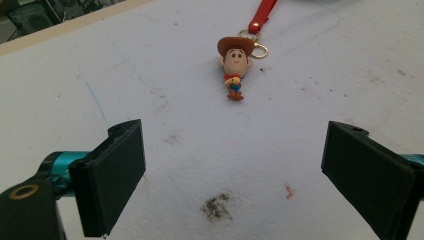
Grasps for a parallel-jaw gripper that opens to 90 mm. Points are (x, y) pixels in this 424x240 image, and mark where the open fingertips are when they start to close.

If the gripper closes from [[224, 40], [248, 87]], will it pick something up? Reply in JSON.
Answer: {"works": false, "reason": "slips"}

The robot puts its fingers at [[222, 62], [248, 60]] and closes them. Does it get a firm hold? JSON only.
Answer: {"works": false, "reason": "too_narrow"}

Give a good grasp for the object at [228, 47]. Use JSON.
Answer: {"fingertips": [[209, 75], [262, 74]]}

